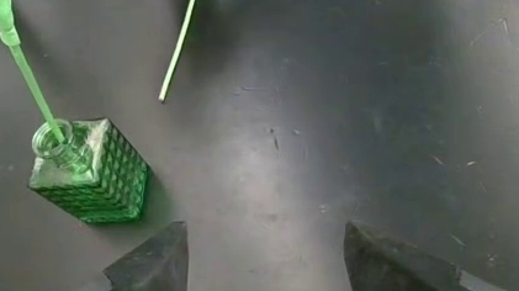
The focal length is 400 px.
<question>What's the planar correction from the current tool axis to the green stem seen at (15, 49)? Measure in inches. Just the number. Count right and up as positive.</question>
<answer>[-4.2, 1.7]</answer>
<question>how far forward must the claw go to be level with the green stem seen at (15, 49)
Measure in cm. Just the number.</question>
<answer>8.1</answer>
